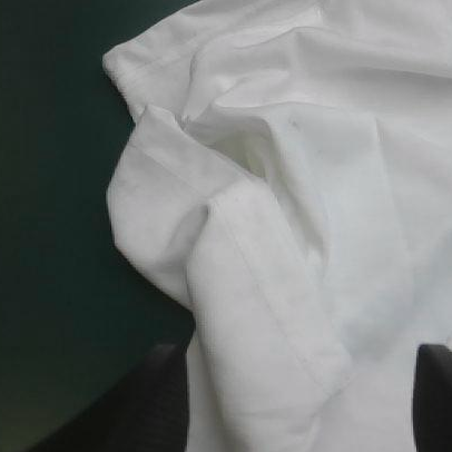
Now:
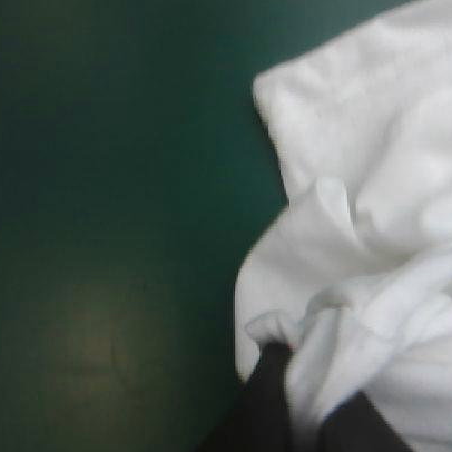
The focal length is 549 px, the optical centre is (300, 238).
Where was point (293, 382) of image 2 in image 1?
moved
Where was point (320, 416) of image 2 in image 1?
moved
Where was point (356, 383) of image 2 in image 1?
moved
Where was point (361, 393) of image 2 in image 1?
on the gripper
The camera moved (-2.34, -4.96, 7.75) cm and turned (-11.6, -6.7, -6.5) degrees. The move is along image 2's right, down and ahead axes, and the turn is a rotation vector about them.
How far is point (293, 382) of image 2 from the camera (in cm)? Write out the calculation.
In image 1: it moved, so can't triangulate
Estimated depth ≈ 9.8 cm
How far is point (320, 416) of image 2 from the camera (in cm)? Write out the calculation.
In image 1: it moved, so can't triangulate
Estimated depth ≈ 8.7 cm
